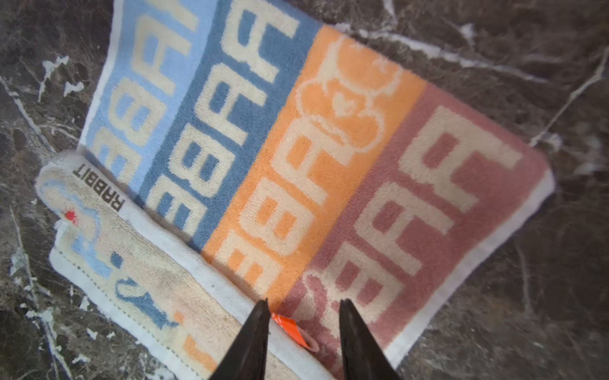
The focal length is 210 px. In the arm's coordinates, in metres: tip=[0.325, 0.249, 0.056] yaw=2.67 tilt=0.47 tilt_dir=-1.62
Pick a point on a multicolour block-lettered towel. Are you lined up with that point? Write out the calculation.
Multicolour block-lettered towel: pixel (339, 185)
Going straight down, the gripper lands at: (312, 275)
Error right in the picture: about 0.016 m
Error up in the picture: about 0.052 m
Picture right, in the arm's axes = (cos(yaw), sin(yaw)) = (cos(2.67), sin(2.67)) = (-0.891, 0.454)
Picture up, in the arm's axes = (-sin(yaw), cos(yaw)) = (-0.454, -0.891)
Move = error right * picture right + error up * picture up = 0.016 * (-0.891, 0.454) + 0.052 * (-0.454, -0.891) = (-0.038, -0.039) m
Target = tip + move = (0.325, 0.249) + (-0.038, -0.039) = (0.287, 0.210) m
Length of the move = sqrt((-0.038)^2 + (-0.039)^2) = 0.054 m
Lined up (within 0.02 m)? 0.054 >= 0.02, so no
